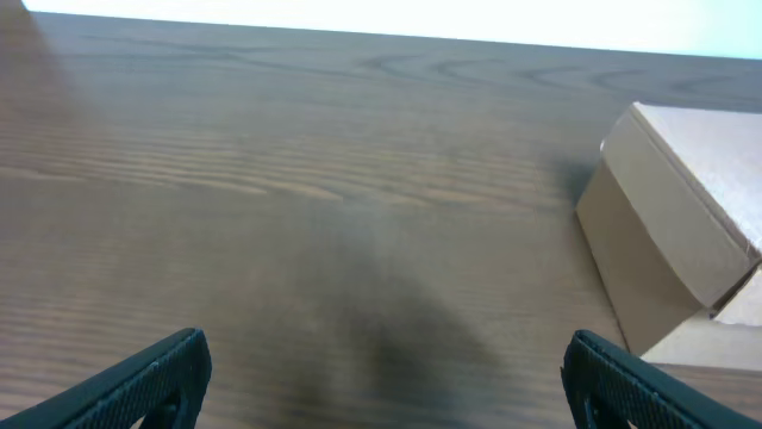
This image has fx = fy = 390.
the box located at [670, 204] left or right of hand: right
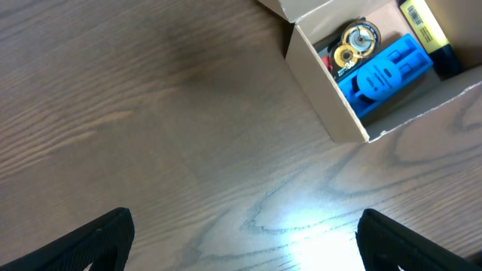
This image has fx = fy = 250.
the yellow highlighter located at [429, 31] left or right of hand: right
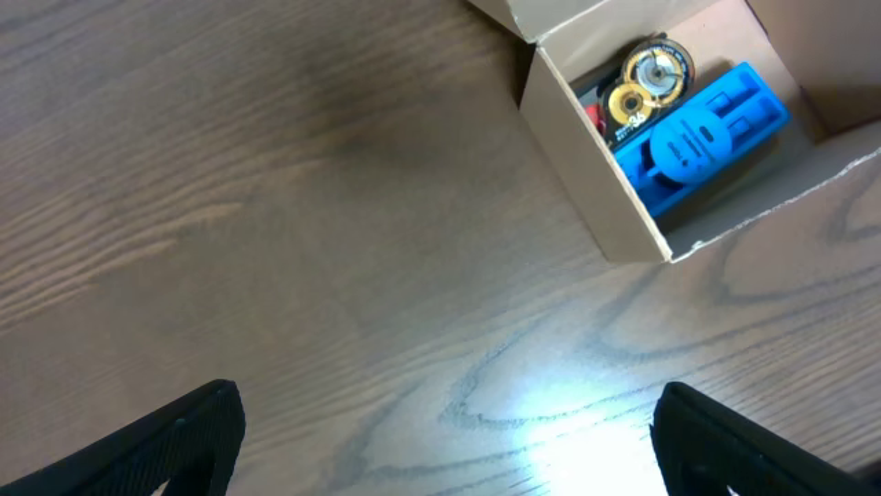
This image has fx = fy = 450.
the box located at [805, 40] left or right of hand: right
